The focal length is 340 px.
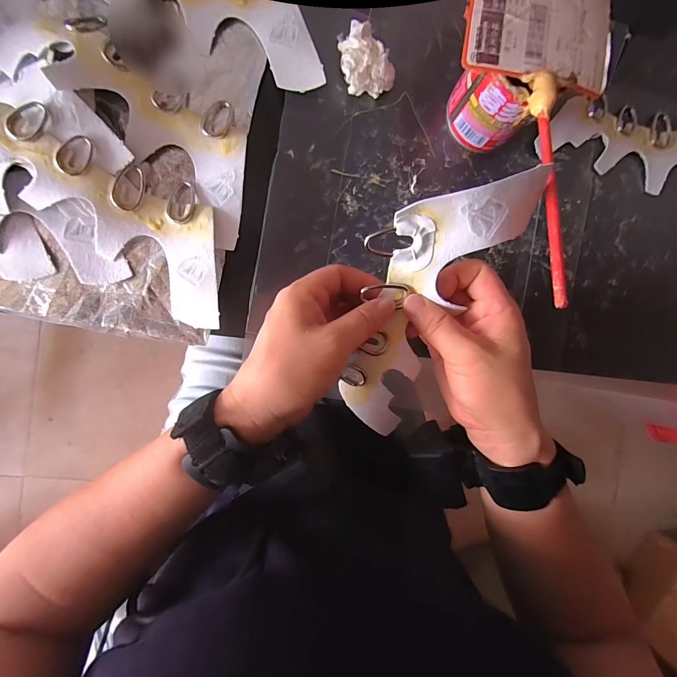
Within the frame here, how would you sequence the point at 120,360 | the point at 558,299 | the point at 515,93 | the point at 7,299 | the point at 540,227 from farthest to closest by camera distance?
1. the point at 120,360
2. the point at 540,227
3. the point at 7,299
4. the point at 515,93
5. the point at 558,299

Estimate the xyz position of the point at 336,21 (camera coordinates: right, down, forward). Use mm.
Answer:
(-1, -250, 270)

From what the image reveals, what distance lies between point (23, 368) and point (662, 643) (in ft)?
6.332

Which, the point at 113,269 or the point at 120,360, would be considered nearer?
the point at 113,269

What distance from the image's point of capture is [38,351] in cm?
93.0

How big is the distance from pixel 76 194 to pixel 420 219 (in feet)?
0.795

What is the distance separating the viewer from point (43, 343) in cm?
92.4

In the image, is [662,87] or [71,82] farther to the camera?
[662,87]

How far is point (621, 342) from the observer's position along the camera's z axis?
1.014 ft

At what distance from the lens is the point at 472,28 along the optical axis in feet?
0.709

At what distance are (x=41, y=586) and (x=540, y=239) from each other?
414 millimetres

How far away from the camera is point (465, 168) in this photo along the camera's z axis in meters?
0.292

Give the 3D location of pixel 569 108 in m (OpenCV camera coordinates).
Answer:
(0.198, -0.197, 0.290)

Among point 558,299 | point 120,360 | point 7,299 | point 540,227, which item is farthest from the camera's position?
point 120,360

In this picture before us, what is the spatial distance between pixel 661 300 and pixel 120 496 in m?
0.454

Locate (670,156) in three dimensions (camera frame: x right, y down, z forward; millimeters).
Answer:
(301, -165, 306)

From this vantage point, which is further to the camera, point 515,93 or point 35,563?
point 515,93

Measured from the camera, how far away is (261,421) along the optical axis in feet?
0.611

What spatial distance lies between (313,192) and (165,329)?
0.159 metres

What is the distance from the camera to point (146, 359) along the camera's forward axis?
40.78 inches

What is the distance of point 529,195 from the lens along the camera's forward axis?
193mm

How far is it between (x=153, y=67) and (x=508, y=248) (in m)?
0.312

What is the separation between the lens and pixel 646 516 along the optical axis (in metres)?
1.105
